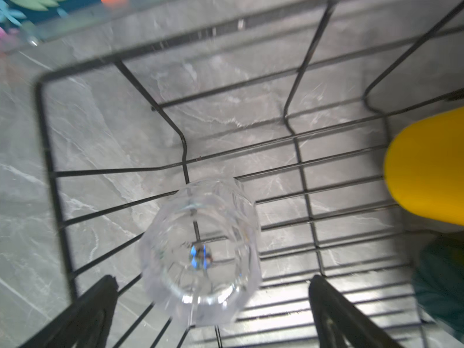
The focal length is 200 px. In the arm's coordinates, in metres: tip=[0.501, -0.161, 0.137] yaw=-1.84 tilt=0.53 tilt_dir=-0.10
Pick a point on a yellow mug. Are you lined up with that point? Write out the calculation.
Yellow mug: at (444, 174)
Where the gripper would land: (213, 279)
Offset right in the image ≈ 0.141 m
Offset up in the image ≈ 0.051 m
Image right, in the arm's axes = (cos(yaw), sin(yaw)) = (cos(-1.84), sin(-1.84)) = (-0.266, -0.964)
Image up, in the arm's axes = (-sin(yaw), cos(yaw)) = (0.964, -0.266)
Move = offset right × image right + offset up × image up = 0.141 × (-0.266, -0.964) + 0.051 × (0.964, -0.266) = (0.012, -0.149) m
Goal = tip + move = (0.501, -0.161) + (0.012, -0.149) = (0.513, -0.310) m
Length of the move = √(0.012² + (-0.149)²) = 0.149 m
Lined up (within 0.02 m)? 0.149 ≥ 0.02, so no
